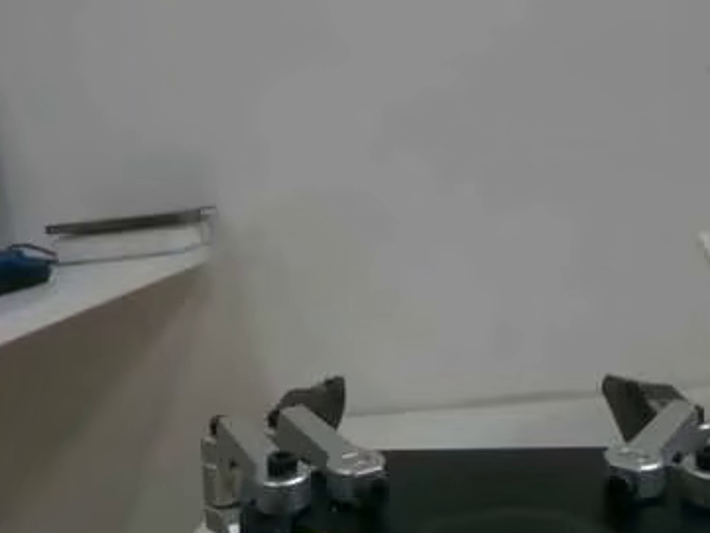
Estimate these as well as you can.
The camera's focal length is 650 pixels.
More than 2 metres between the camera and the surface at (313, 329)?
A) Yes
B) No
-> B) No
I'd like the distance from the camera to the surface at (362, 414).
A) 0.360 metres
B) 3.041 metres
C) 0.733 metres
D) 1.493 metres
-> C) 0.733 metres
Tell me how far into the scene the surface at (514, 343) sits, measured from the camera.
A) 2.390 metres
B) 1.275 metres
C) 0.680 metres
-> C) 0.680 metres
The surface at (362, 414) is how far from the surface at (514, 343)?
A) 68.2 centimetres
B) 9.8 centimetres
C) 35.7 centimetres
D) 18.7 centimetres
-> D) 18.7 centimetres
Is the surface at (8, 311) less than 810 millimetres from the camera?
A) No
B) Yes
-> B) Yes
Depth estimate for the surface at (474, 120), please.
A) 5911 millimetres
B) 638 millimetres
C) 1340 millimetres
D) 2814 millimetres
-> B) 638 millimetres
